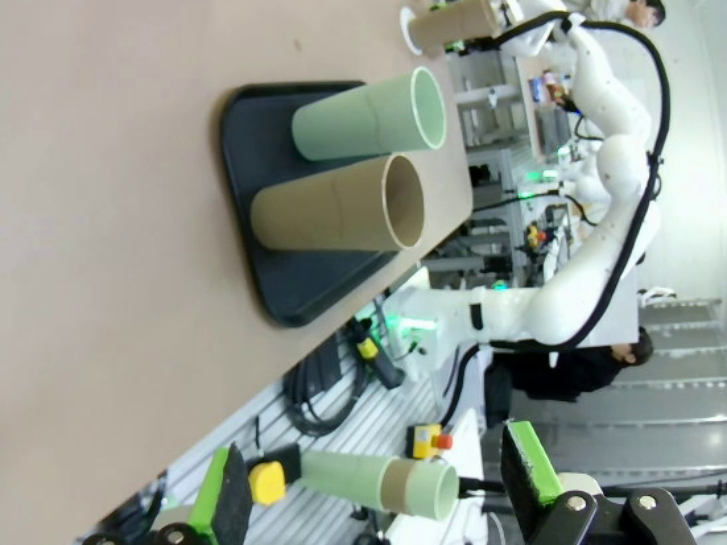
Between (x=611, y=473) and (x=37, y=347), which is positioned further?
(x=611, y=473)

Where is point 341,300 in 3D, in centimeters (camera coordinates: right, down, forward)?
(-2.8, 3.5, 60.7)

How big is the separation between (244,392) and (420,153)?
1.821ft

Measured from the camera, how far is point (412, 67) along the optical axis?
2.752 ft

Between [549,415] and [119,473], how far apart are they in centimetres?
430.1

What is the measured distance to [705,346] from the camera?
396.4 cm

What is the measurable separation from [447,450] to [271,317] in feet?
2.442

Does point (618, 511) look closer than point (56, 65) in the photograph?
Yes

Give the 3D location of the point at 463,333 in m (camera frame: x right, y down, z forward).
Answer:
(0.211, 0.128, 0.995)

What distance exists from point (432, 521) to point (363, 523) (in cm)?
27.8

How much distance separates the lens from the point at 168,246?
15.25 inches

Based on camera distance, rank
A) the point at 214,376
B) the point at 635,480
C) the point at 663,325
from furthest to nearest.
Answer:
the point at 663,325 > the point at 635,480 > the point at 214,376

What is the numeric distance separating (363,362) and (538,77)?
1.893 m

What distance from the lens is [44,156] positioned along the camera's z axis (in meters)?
0.286

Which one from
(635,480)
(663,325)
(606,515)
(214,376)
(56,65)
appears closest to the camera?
(606,515)

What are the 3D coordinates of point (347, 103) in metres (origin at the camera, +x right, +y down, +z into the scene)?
(-0.016, -0.177, 0.484)

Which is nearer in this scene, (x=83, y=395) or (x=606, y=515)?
(x=606, y=515)

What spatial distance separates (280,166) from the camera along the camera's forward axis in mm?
513

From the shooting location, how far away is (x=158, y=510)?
48.5 cm

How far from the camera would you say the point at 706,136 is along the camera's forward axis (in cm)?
388.1

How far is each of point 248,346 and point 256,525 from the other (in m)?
0.368

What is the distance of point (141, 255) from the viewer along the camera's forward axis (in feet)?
1.194

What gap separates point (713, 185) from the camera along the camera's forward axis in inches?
157.99
